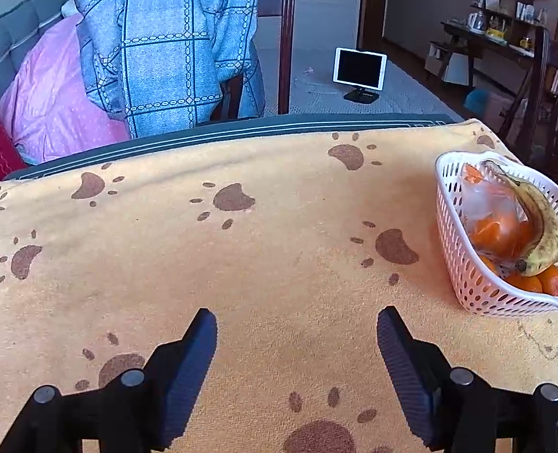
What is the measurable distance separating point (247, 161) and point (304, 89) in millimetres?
1296

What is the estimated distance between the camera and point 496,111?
82.85 inches

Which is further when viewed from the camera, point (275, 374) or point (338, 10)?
point (338, 10)

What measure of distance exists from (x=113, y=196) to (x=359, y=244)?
262mm

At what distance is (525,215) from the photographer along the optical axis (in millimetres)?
241

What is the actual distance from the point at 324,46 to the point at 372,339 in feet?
12.235

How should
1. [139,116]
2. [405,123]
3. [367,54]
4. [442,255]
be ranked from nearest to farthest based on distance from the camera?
[442,255], [405,123], [139,116], [367,54]

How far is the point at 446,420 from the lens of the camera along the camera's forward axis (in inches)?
2.39

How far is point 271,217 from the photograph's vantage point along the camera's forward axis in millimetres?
304

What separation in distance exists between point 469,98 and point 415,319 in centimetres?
306.8

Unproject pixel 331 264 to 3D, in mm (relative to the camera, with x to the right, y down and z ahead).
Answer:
(44, 31, 266)

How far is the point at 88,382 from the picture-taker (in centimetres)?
18.4

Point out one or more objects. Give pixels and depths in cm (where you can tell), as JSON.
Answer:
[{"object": "orange towel", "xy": [246, 251], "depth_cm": 27.5}, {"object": "white slotted basket", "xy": [517, 241], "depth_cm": 23.4}, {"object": "spotted banana", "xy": [538, 225], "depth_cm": 22.0}, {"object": "clear bag", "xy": [483, 198]}, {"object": "blue checked cloth", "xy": [174, 51], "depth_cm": 50.9}]

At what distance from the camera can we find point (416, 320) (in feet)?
0.743

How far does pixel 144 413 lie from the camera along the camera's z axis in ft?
0.212

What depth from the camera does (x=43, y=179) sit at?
12.95 inches

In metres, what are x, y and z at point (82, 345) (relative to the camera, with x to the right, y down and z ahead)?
(-0.153, 0.090, 0.204)

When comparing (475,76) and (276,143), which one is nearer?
(276,143)
